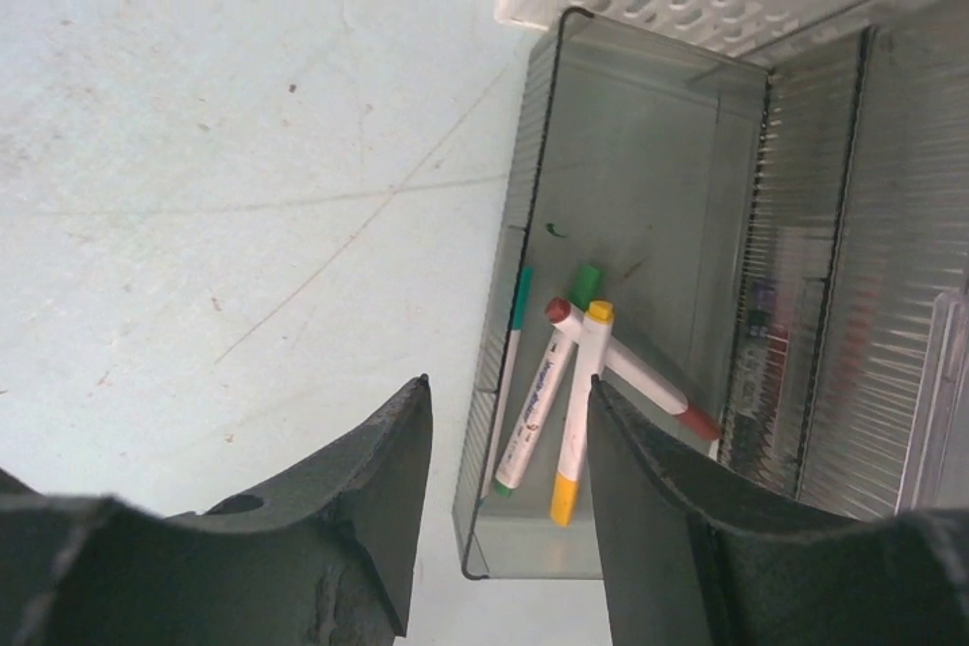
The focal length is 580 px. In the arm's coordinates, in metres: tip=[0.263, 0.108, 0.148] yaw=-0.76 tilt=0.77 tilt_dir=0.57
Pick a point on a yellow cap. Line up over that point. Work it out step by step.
Yellow cap: pixel (563, 502)
Going straight down, the gripper lands at: (445, 315)
Error right in the picture ≈ 0.056 m
Error up in the picture ≈ -0.096 m
Picture right, in the arm's axes = (cos(yaw), sin(yaw)) = (cos(-0.76), sin(-0.76)) = (0.725, -0.689)
Picture up, in the arm's axes = (-sin(yaw), cos(yaw)) = (0.689, 0.725)
Move = error right · picture right + error up · picture up = 0.056 · (0.725, -0.689) + (-0.096) · (0.689, 0.725) = (-0.026, -0.108) m
Goal = tip + move = (0.263, 0.108) + (-0.026, -0.108) = (0.237, 0.000) m
Length of the move = √((-0.026)² + (-0.108)²) = 0.111 m
Already lined up (within 0.02 m)? 0.111 ≥ 0.02, so no
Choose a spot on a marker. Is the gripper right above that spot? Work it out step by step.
Marker: pixel (599, 316)
Going straight down, the gripper lands at: (445, 315)
Error right in the picture ≈ 0.063 m
Error up in the picture ≈ 0.003 m
Picture right, in the arm's axes = (cos(yaw), sin(yaw)) = (cos(-0.76), sin(-0.76)) = (0.725, -0.689)
Picture up, in the arm's axes = (-sin(yaw), cos(yaw)) = (0.689, 0.725)
Move = error right · picture right + error up · picture up = 0.063 · (0.725, -0.689) + 0.003 · (0.689, 0.725) = (0.048, -0.041) m
Goal = tip + move = (0.263, 0.108) + (0.048, -0.041) = (0.311, 0.067) m
Length of the move = √(0.048² + (-0.041)²) = 0.063 m
Lined up (within 0.02 m)? 0.063 ≥ 0.02, so no
